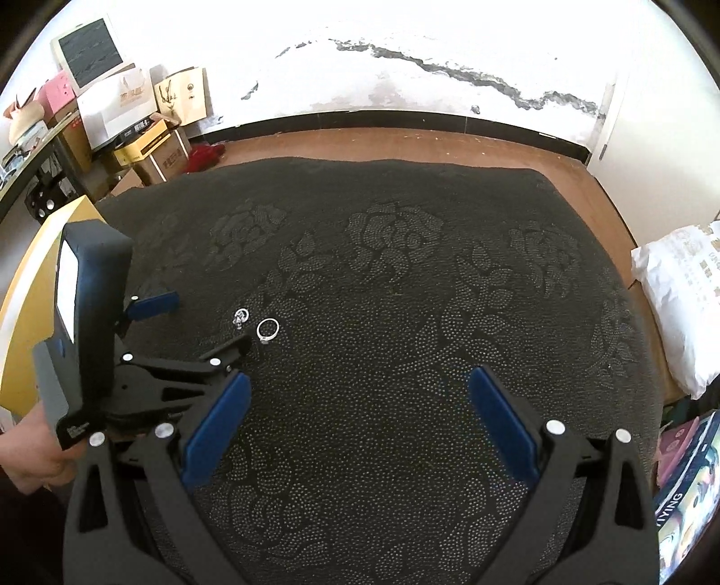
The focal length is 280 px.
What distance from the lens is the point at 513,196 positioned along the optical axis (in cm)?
28.3

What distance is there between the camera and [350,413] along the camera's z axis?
175 mm

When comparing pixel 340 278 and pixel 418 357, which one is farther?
pixel 340 278

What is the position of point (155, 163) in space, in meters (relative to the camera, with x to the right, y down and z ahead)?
(-1.075, -0.688, 1.017)

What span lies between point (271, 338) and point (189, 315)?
0.096 m

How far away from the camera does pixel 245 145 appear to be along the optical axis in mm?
1351

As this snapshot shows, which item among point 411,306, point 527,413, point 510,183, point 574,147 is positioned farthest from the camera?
point 574,147

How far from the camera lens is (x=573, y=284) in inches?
8.39

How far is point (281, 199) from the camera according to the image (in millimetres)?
300

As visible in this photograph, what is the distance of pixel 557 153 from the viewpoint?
3.798ft

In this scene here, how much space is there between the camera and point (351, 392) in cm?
18.3

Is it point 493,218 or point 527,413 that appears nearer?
point 527,413

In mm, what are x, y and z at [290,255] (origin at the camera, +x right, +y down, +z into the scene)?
(-67, -37, 251)

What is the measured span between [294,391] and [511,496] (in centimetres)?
17.4

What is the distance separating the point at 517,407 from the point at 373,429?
0.113 metres

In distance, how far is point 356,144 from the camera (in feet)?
3.961

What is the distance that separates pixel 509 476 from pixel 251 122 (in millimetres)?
1793

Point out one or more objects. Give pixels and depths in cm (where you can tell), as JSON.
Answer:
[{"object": "printed box", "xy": [689, 495]}, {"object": "white bag", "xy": [684, 311]}, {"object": "wooden floor", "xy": [405, 144], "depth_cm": 118.4}, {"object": "ornate ring", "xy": [241, 317]}]
